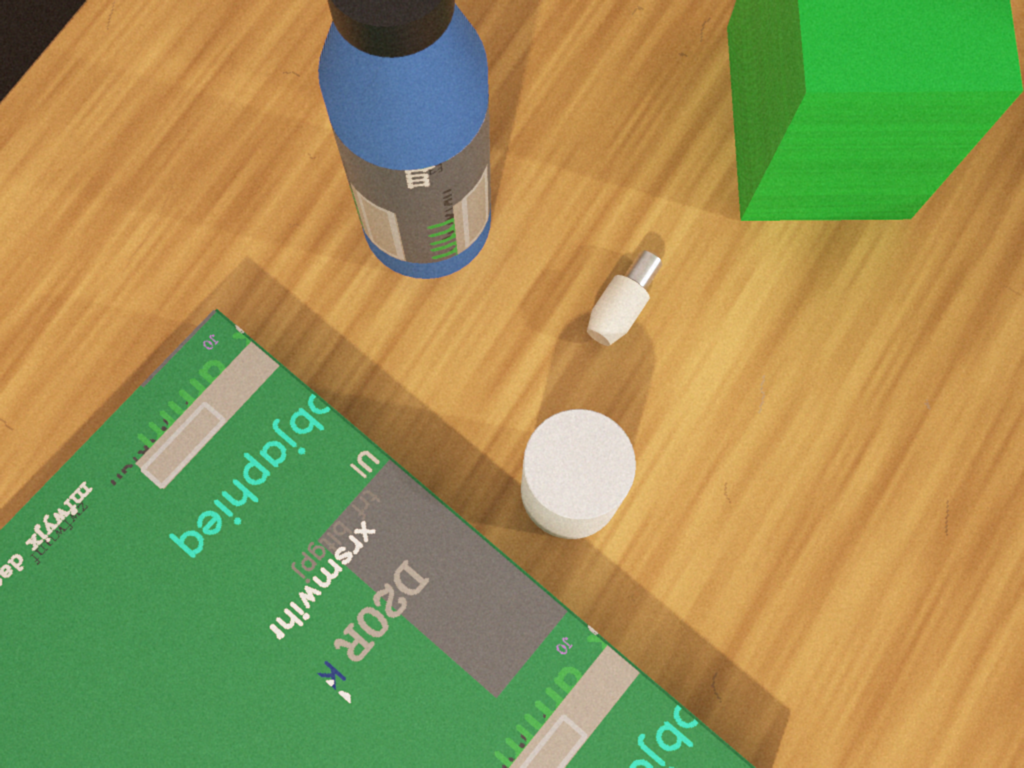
Question: What's the distance to the cylinder at 576,473 from the camera position (cm)?
Answer: 32.8

Question: Do you think the block at 862,101 or the plug at 623,299 is closer to the camera?
Answer: block

Question: How much distance separates the camera from the spot at pixel 136,526 (cm)?
Answer: 34.1

Question: Compute the depth of the spot at pixel 470,198 in camera coordinates. Answer in cm.
Answer: 34.5

Question: Checking: how far is the spot at pixel 328,711 from my camera right now (cm)?
Answer: 32.8

